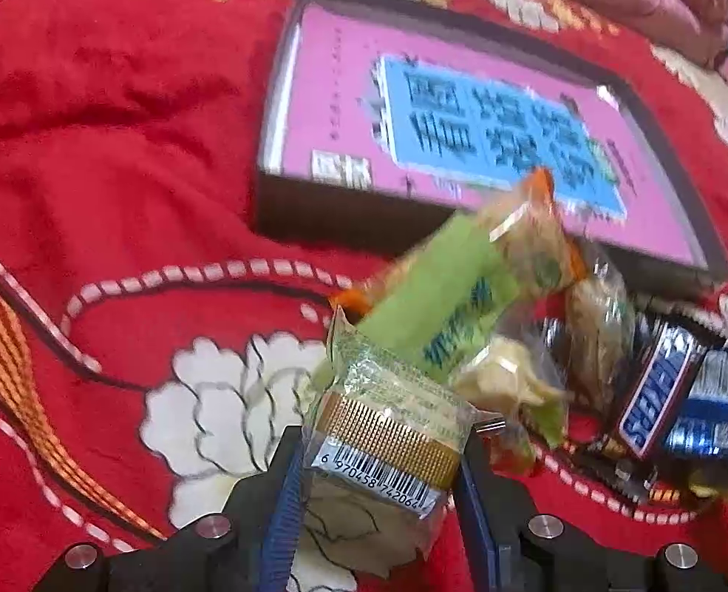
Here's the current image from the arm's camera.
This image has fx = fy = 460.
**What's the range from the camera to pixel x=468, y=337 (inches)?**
~6.2 inches.

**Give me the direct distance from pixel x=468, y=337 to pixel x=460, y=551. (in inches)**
~3.0 inches.

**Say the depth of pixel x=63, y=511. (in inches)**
~4.3 inches.

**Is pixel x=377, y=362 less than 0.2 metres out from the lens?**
Yes.

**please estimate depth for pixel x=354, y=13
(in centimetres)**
~30.3 centimetres.

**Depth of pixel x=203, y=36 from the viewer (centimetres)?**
~25.1 centimetres.

